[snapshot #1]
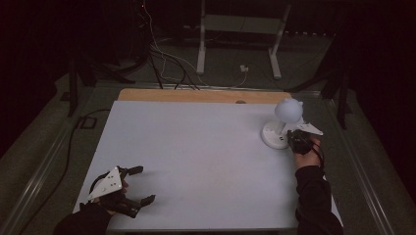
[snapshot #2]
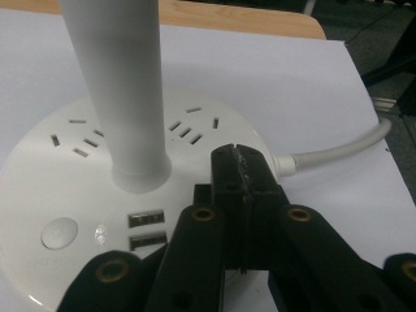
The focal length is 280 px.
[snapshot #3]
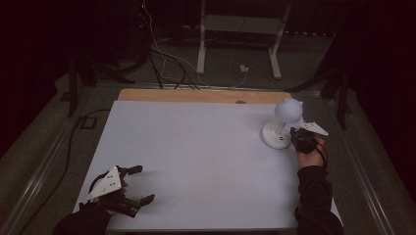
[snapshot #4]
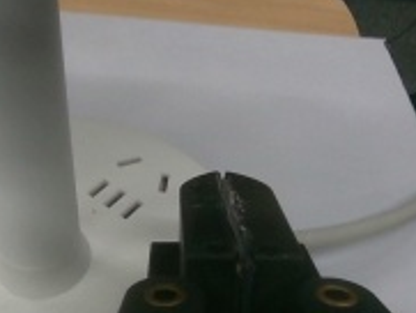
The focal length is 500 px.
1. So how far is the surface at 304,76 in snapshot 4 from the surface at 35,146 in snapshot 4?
18.8 cm.
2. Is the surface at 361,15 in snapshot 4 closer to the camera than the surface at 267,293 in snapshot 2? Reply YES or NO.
NO.
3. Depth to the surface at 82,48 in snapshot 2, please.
6.9 cm.
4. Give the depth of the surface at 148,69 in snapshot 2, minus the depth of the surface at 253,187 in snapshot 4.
-3.6 cm.
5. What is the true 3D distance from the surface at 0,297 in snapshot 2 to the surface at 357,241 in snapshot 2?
16.0 cm.
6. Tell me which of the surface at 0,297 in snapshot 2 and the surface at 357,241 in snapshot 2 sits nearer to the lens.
The surface at 0,297 in snapshot 2.
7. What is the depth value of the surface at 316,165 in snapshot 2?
16.6 cm.
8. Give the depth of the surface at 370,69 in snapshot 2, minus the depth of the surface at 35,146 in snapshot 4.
129.1 cm.
